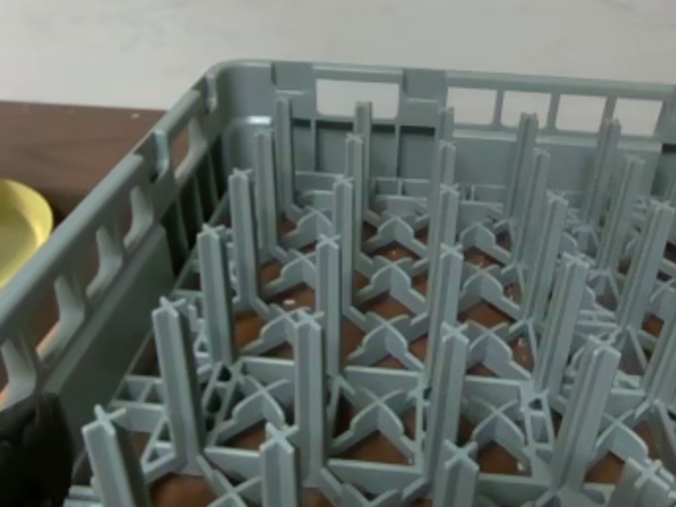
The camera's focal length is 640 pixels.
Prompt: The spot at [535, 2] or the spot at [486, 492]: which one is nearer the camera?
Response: spot at [486, 492]

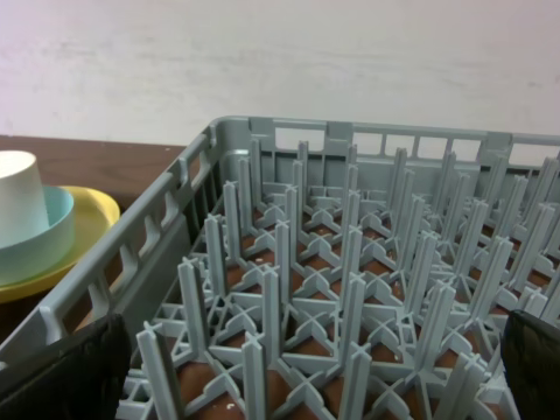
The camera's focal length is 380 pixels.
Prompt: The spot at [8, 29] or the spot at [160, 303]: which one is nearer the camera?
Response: spot at [160, 303]

